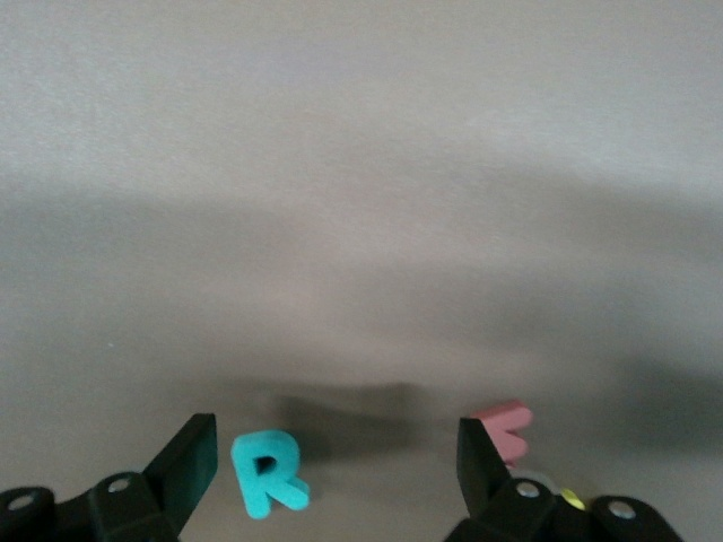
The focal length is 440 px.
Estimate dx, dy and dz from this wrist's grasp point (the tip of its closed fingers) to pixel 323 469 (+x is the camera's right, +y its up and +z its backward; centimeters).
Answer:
(-0.7, -2.0, -2.1)

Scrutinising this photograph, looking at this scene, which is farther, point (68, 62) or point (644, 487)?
point (644, 487)

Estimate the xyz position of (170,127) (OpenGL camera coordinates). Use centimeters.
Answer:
(-7.1, 5.4, -15.9)

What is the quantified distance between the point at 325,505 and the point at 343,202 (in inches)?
5.08

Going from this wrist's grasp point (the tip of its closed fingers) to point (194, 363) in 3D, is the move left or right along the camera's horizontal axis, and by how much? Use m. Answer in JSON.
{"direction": "left", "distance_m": 0.057}

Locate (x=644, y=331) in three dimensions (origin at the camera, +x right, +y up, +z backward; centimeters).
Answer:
(12.0, -2.4, -18.6)

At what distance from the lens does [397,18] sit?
6.27 inches

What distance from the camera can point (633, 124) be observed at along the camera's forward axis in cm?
17.2

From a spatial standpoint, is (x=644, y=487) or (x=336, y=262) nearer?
(x=336, y=262)

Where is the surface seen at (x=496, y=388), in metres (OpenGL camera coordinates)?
(0.056, -0.048, -0.185)

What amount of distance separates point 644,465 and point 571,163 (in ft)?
0.461

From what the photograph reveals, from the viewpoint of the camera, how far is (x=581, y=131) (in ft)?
0.561

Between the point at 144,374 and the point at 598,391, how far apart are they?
0.623ft

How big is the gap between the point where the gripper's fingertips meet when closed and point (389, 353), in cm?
3.9

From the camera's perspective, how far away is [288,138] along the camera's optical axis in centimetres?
16.3

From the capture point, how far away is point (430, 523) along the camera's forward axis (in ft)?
0.633

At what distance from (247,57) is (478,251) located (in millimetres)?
113

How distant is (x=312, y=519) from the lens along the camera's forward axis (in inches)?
7.42

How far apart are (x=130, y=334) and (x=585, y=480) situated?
205 mm

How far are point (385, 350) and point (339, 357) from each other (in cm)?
1.9

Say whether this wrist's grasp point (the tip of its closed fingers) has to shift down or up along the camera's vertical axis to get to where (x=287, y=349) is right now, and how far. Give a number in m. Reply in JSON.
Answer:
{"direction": "up", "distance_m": 0.033}

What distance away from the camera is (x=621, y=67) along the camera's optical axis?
16.8 cm

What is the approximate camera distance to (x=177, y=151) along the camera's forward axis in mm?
161

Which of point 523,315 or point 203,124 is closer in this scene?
point 203,124

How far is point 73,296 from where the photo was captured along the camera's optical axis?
166 millimetres
